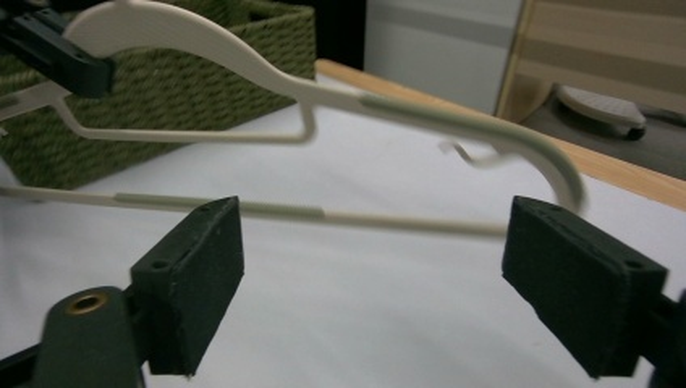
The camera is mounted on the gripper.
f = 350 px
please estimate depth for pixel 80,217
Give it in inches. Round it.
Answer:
13
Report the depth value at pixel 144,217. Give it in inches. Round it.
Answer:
13
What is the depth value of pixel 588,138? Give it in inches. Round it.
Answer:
62
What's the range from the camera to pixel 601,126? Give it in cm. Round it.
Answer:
163
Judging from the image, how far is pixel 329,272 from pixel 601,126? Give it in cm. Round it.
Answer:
186
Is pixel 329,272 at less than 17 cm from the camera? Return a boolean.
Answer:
false
